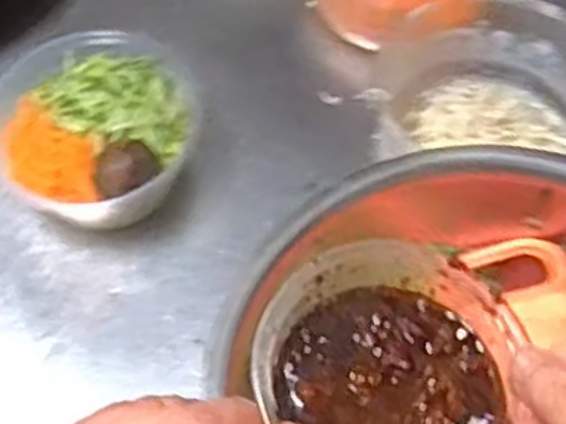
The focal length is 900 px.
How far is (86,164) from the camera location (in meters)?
0.643

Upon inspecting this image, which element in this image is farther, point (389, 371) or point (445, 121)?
point (445, 121)

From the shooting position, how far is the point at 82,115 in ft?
2.227

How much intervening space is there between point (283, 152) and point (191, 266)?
0.456 ft

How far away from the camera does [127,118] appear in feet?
2.194

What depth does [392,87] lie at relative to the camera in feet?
2.382

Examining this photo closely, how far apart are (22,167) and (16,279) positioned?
8.8cm

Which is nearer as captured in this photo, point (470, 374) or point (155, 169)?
point (470, 374)

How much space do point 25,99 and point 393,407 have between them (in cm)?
44.7

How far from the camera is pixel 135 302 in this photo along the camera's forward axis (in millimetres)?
673

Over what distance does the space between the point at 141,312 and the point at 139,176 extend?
106mm

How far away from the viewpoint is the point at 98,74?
2.254 ft

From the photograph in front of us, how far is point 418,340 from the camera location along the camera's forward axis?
1.185 ft

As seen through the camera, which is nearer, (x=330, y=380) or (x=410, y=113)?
(x=330, y=380)

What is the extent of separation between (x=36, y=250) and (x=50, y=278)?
0.092ft

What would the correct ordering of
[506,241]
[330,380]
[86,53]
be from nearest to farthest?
[330,380], [506,241], [86,53]

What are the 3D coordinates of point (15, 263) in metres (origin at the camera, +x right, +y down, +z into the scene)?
(-0.206, 0.040, 0.685)

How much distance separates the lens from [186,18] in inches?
32.53

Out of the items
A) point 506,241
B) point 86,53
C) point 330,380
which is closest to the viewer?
point 330,380

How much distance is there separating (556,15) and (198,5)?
332 mm

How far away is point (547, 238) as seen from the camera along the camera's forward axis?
0.620m

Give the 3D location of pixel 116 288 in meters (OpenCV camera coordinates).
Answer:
(-0.126, 0.058, 0.676)

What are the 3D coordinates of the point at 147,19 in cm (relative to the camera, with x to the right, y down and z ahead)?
(-12.7, -18.0, 82.8)
